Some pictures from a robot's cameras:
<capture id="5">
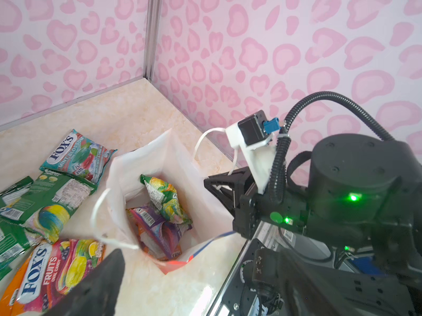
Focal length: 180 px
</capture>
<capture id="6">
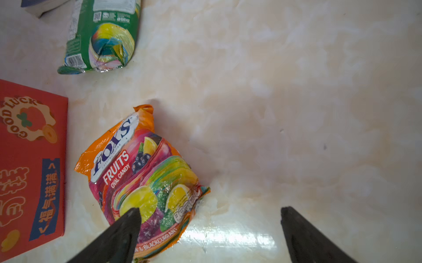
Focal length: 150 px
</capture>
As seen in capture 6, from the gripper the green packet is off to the left.
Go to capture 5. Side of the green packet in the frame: left.
